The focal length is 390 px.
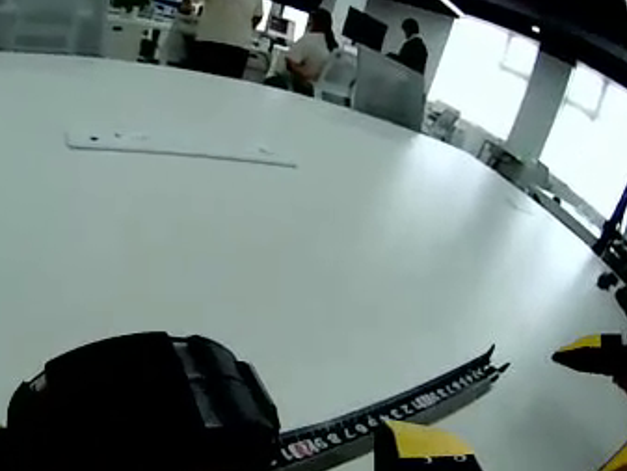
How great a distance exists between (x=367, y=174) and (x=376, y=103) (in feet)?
3.88

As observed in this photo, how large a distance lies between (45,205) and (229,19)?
3094 mm

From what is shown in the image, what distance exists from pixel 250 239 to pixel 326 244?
0.08m

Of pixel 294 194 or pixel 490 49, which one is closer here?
pixel 294 194

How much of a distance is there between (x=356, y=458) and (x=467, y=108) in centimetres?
653.0

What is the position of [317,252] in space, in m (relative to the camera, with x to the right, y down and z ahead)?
(0.003, 0.015, 0.356)

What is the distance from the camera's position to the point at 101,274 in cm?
22.0

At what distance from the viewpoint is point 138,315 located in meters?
0.21

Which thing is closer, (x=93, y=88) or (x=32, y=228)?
(x=32, y=228)

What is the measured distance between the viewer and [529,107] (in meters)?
5.04

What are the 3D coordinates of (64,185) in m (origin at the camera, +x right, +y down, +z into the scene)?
(-0.208, -0.044, 0.284)

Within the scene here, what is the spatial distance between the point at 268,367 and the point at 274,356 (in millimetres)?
11

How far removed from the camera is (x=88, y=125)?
40.9 cm

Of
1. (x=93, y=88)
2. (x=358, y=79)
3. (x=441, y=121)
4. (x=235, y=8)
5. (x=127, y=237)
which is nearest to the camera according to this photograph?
(x=127, y=237)

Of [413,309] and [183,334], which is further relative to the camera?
[413,309]

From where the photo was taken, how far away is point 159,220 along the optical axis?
297mm

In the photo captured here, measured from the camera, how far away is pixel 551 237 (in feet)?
3.15

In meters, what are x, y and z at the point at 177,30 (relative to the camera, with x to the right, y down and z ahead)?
(-1.073, -1.774, 2.922)

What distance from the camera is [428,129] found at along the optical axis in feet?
16.83

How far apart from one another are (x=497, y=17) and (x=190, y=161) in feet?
22.29

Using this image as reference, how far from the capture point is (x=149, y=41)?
3.44m

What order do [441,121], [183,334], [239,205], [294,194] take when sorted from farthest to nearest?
[441,121] > [294,194] > [239,205] > [183,334]

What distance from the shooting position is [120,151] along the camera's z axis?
0.38 meters
